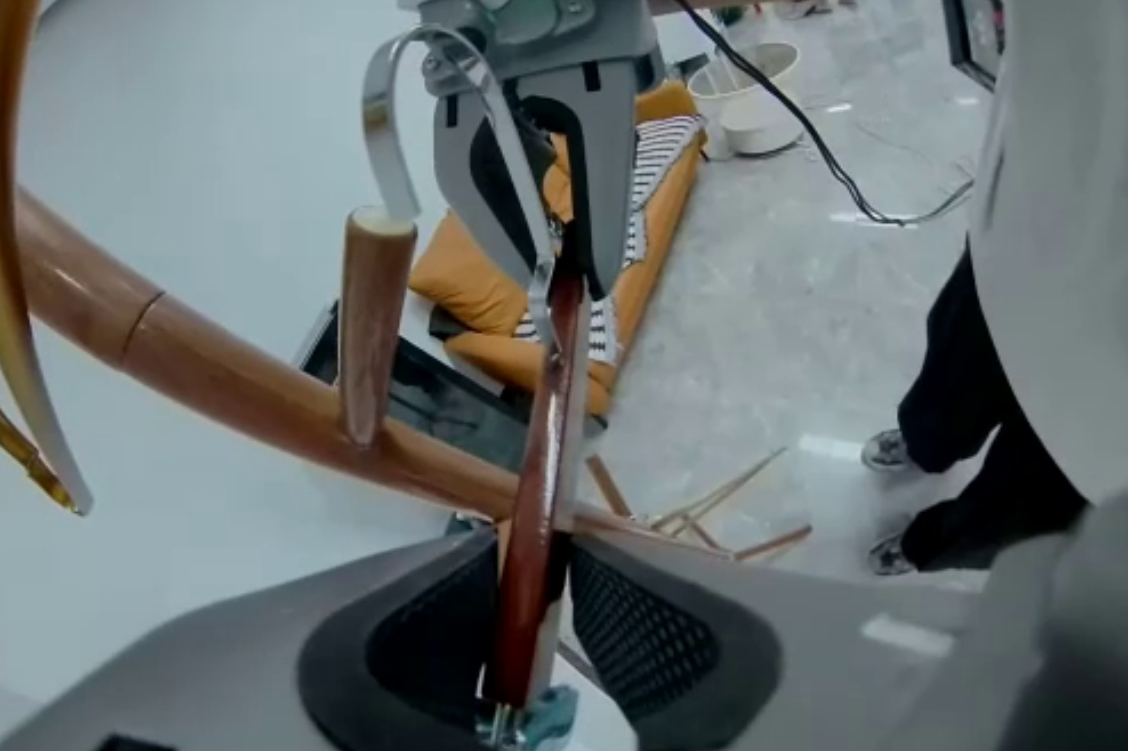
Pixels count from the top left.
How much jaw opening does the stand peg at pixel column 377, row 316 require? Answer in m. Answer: It's about 0.016 m across.
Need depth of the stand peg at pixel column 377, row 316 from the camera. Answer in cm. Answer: I'd estimate 8.4 cm.
